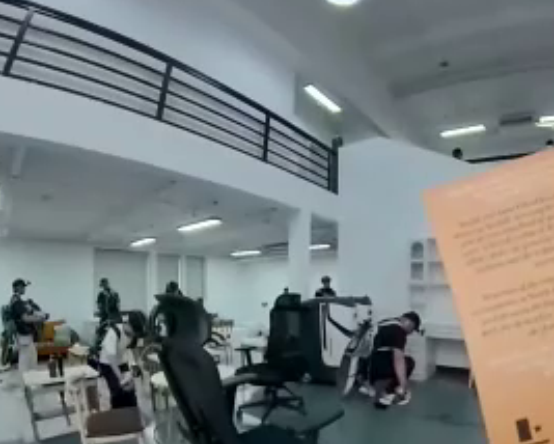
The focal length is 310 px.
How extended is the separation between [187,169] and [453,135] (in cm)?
701.3

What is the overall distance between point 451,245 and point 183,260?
746.4 centimetres

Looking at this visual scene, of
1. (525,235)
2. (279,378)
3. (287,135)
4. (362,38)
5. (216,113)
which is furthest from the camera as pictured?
(362,38)

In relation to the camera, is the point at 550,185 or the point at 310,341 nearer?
the point at 550,185

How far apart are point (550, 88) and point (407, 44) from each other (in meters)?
3.32

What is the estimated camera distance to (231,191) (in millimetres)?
3726

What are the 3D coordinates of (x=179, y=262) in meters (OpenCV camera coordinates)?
(-2.237, 0.864, 7.222)

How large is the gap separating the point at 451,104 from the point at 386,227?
4.56m

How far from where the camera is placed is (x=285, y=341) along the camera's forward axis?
2.72 meters

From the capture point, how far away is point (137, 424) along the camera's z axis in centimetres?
148.1

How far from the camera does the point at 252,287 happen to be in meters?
8.08

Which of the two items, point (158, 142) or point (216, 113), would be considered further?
point (216, 113)

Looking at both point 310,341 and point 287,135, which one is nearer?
point 310,341

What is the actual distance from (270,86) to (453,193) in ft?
15.76

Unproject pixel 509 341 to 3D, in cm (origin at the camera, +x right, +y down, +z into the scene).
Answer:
(17.3, 8.3, 18.0)

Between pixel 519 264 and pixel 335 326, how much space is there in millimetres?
3316

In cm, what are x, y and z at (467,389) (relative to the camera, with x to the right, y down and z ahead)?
(204.2, 175.8, 261.9)

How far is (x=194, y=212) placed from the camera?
500.7 centimetres

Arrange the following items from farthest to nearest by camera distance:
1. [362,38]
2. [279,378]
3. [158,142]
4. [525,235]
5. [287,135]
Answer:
[362,38] → [287,135] → [158,142] → [279,378] → [525,235]

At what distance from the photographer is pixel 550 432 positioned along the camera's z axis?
134 mm

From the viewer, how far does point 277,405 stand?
7.853 ft

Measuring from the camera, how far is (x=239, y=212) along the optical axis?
5.06m

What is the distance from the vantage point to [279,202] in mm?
4111
